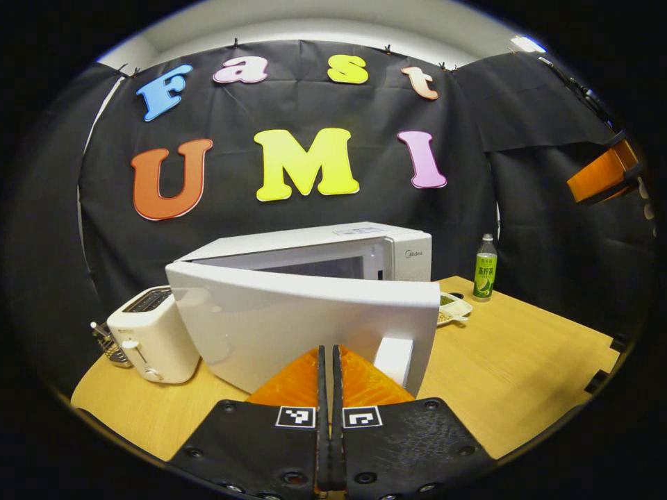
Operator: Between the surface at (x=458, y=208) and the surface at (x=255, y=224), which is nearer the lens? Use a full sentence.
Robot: Of the surface at (x=255, y=224) and the surface at (x=458, y=208), the lower depth value goes to the surface at (x=255, y=224).
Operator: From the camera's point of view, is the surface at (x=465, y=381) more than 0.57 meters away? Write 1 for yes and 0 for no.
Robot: 0
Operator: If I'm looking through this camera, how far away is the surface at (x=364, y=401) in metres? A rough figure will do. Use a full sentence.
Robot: In this image, the depth of the surface at (x=364, y=401) is roughly 0.08 meters.
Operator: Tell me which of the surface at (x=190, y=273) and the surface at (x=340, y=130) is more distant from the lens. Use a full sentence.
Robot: Depth comparison of the surface at (x=190, y=273) and the surface at (x=340, y=130): the farther is the surface at (x=340, y=130).
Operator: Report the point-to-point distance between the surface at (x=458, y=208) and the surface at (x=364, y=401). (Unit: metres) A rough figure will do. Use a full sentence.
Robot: Between the surface at (x=458, y=208) and the surface at (x=364, y=401), the distance is 0.88 meters.
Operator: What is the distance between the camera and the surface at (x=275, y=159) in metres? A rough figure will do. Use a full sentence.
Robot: The z-distance from the camera to the surface at (x=275, y=159) is 0.65 meters.
